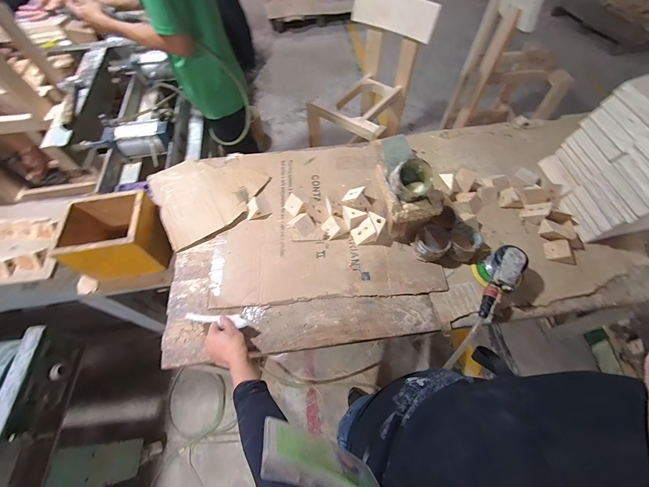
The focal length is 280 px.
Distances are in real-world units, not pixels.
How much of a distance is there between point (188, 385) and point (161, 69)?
1464 mm

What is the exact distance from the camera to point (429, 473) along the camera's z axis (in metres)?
0.196

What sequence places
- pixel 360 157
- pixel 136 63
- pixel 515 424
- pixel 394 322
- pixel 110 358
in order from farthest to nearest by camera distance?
pixel 110 358
pixel 136 63
pixel 360 157
pixel 394 322
pixel 515 424

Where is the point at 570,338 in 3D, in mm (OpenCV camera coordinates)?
(1141, 442, 1292)

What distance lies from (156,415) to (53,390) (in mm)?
547

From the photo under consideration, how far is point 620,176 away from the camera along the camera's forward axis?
64.7 cm

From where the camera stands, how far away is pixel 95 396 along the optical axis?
125.5cm

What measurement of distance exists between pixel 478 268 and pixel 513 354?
0.937 metres

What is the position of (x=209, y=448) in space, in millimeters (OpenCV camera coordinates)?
(-493, 873, 1182)

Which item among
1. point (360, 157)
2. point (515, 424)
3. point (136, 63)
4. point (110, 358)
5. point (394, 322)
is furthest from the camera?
point (110, 358)

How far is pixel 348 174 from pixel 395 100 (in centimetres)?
96.7

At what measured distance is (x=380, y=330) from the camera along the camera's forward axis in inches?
25.33

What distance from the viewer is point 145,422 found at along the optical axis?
1.205m

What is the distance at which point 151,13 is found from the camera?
0.774 meters

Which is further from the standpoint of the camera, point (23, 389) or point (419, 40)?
point (419, 40)

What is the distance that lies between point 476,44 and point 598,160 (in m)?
1.323

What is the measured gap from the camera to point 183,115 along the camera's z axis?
1131 millimetres

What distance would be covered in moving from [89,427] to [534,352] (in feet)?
6.589

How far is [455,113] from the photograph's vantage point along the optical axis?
1.938m

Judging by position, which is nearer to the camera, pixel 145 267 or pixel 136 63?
pixel 145 267

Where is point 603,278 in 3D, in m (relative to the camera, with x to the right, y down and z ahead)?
(0.697, 0.087, 0.696)

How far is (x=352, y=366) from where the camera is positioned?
4.407ft
